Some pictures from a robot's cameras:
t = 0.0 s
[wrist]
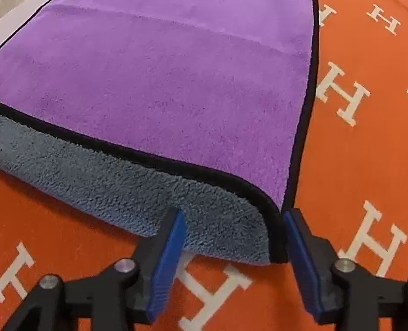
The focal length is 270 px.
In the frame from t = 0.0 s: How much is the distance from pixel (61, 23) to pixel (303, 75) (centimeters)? 22.3 centimetres
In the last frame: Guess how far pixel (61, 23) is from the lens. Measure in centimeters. 20.0 centimetres
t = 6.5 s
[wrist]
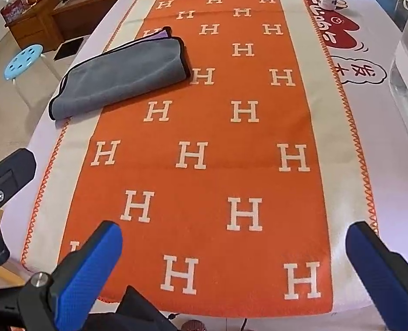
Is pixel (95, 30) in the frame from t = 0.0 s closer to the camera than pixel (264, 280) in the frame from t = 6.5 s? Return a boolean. True
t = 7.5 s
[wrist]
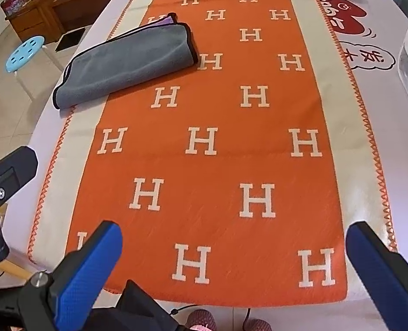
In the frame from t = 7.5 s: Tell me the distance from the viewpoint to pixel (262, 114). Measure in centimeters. 39.2 centimetres
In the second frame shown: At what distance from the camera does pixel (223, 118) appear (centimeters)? 42.4 centimetres
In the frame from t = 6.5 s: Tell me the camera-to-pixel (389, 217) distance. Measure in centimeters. 29.7 centimetres
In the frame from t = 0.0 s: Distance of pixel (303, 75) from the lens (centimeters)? 18.2 centimetres
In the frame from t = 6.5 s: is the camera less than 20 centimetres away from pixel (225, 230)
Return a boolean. False
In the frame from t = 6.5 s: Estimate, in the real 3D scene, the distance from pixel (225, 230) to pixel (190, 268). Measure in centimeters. 6.7 centimetres
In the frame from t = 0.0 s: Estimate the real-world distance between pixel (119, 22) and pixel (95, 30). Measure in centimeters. 2.3 centimetres
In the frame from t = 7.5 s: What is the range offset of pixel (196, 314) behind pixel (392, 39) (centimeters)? 43.8 centimetres
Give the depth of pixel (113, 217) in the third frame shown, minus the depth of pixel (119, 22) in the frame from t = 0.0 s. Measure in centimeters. 15.3 centimetres
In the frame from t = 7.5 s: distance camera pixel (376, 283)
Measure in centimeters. 7.7 centimetres
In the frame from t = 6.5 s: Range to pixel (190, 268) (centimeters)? 31.3 centimetres
